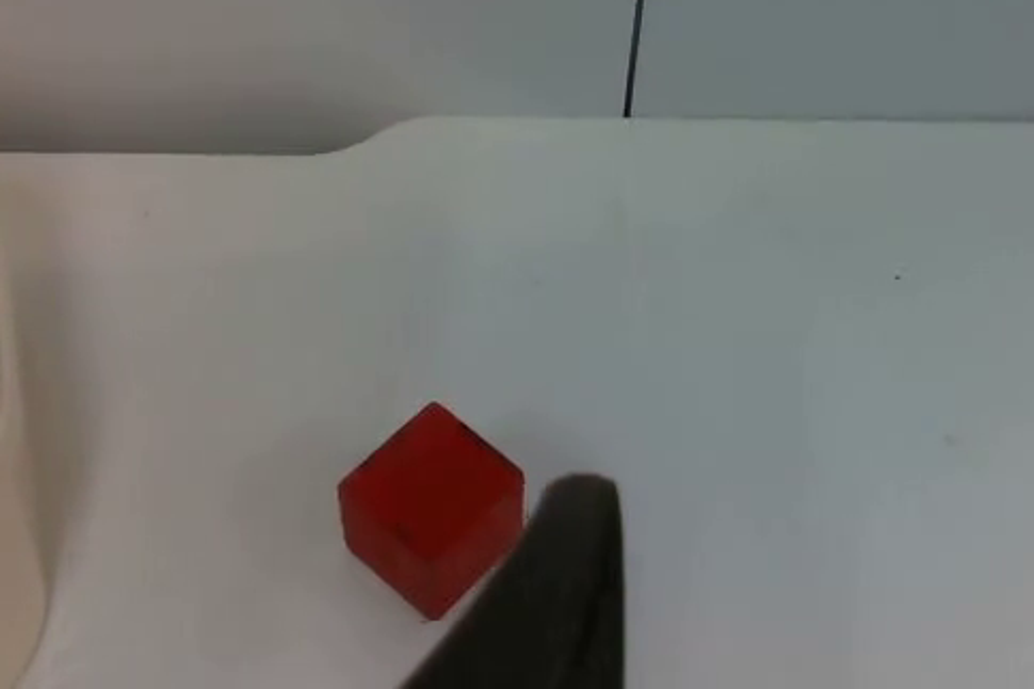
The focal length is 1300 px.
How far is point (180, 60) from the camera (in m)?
0.631
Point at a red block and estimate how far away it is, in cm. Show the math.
Location: (433, 506)
Edge pixels: (373, 569), (494, 448)
Size in pixels = √((494 - 373)² + (569 - 448)²) = 171 px
Physical size ≈ 6.4 cm
Depth = focal length × physical size / size in pixels = 1300 × 6.4 / 171 = 48.7 cm
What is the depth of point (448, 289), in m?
0.607
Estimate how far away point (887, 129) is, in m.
0.719
